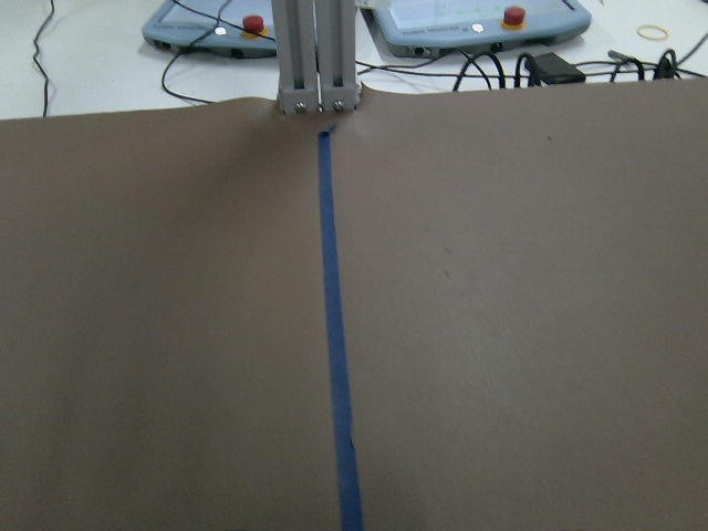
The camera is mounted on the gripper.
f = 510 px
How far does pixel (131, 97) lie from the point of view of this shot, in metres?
Close to 0.67 metres.
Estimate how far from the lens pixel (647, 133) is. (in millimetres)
Around 421 millimetres.
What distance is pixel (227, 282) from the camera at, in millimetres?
Roughly 325 millimetres from the viewpoint.
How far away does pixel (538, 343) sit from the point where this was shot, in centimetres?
I'd say 29 centimetres.
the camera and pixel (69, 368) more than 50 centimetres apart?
no
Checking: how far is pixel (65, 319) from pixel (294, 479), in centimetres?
~17 centimetres
